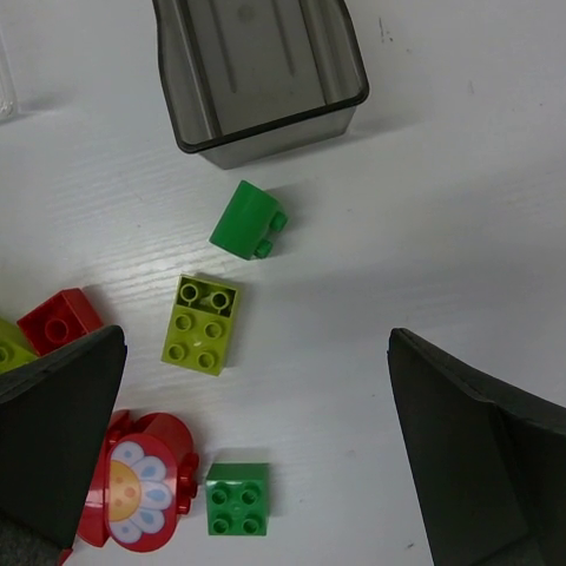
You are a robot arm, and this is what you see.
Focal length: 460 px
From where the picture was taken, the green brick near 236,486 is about 24 cm away.
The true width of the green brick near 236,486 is 3 cm.
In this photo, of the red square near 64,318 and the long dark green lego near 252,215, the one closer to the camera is the long dark green lego.
